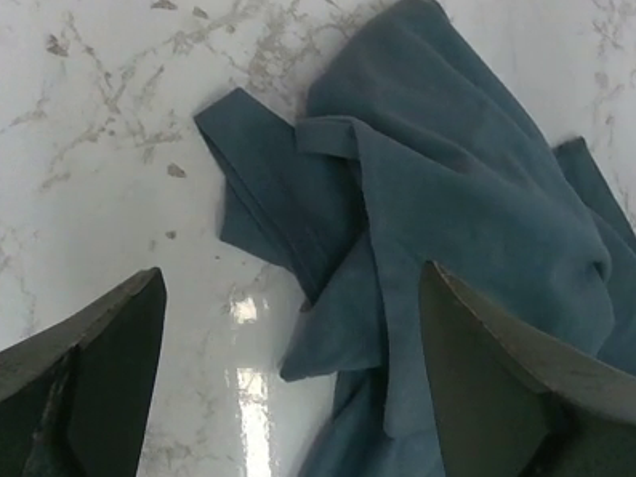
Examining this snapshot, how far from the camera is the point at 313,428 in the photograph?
0.353 m

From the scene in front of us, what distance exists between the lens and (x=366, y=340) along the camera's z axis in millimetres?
331

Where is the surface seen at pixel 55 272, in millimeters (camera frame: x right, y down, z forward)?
(-128, 17, 302)

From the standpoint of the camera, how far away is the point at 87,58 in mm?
313

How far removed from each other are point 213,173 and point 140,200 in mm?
42

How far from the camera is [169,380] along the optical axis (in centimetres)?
32.1

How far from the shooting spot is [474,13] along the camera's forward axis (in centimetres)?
41.7

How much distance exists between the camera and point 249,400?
0.338 meters

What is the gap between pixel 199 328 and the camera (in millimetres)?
329

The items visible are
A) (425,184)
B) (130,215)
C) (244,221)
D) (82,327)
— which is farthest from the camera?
(244,221)

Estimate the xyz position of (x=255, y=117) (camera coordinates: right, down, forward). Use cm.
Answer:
(-3.5, -6.7, 34.4)

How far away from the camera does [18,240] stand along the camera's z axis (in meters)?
0.295

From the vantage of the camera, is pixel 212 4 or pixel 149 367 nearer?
pixel 149 367

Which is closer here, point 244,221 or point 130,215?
point 130,215

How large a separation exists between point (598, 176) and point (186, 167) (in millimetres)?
290

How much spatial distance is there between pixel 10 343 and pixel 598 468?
0.288 metres

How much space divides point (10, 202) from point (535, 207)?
25.0 cm

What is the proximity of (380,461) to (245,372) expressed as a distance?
85 millimetres

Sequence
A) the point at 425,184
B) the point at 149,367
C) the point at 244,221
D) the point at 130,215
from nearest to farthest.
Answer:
1. the point at 149,367
2. the point at 425,184
3. the point at 130,215
4. the point at 244,221

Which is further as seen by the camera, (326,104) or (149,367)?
(326,104)

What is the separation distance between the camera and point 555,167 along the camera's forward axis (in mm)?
334

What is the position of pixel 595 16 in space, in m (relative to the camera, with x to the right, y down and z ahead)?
(0.206, -0.165, 0.463)
